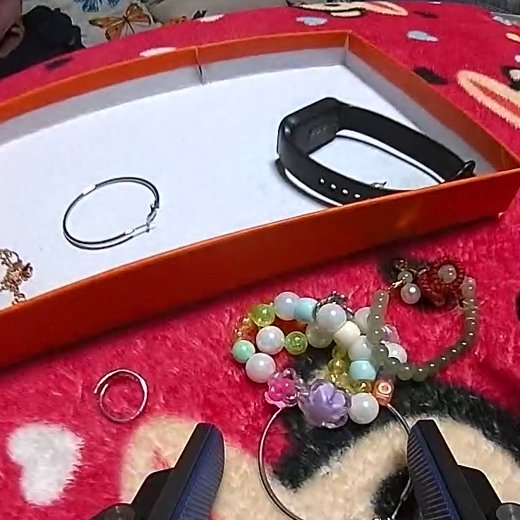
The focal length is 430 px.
To push the purple bead near (323, 405) away from the gold charm, should I put my hand on the left or right side of the purple bead near (323, 405), as seen from the camera? Left
Suppose the gold charm and the purple bead near (323, 405) trade spots. Would the gold charm then be the one farther left in the image? No
If you scatter-plot the objects' pixel coordinates on matplotlib's default y-up axes without inverting them, which of the gold charm or the purple bead near (323, 405) is plotted higher? The purple bead
